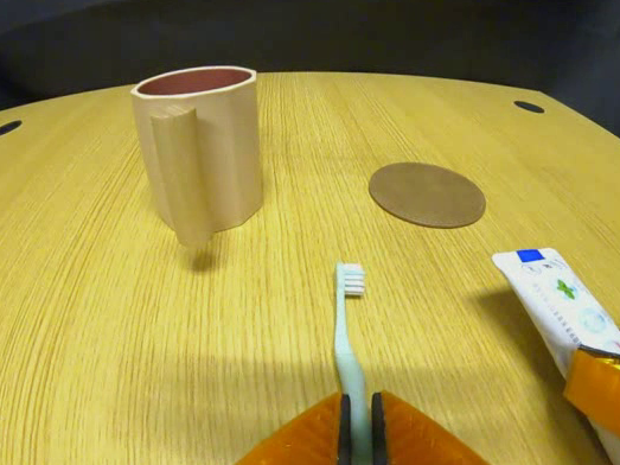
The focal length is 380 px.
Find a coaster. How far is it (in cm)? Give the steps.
Pixel: (417, 190)
Edge pixels: (370, 180), (484, 209)
Span in the image = √((484 − 370)² + (209 − 180)²) = 118 px
Actual span ≈ 8.9 cm
Distance from the camera = focal length × actual span / span in the image = 380 × 8.9 / 118 = 28.7 cm
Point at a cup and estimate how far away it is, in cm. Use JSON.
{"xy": [196, 101], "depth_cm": 16.1}
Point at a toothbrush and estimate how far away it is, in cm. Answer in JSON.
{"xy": [349, 273], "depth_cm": 20.1}
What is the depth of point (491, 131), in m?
0.405
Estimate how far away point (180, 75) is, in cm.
19.8
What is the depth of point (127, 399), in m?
0.131
